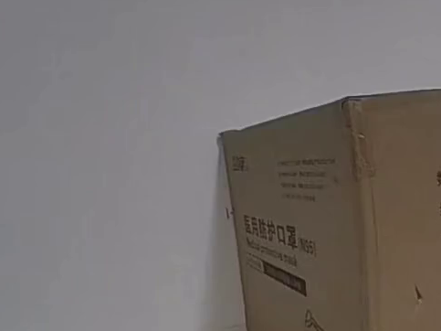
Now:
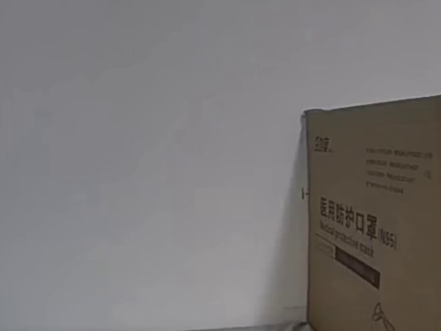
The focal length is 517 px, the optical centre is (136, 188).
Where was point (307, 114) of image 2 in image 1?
[222, 136]
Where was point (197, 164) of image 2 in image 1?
[120, 196]
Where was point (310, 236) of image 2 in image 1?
[240, 254]
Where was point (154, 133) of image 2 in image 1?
[75, 171]
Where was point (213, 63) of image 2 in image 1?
[125, 96]
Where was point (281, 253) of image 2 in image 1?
[213, 274]
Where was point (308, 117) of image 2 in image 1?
[223, 139]
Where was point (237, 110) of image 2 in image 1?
[154, 139]
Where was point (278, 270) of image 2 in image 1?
[212, 291]
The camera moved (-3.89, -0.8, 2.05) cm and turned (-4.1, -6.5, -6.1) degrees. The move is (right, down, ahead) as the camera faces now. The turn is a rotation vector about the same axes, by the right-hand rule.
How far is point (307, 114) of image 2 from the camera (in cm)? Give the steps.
Match in image 1: (222, 136)
Lens distortion: too large to triangulate
Depth ≈ 115.5 cm
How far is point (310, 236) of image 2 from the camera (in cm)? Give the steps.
Match in image 1: (240, 254)
Lens distortion: too large to triangulate
Depth ≈ 115.5 cm
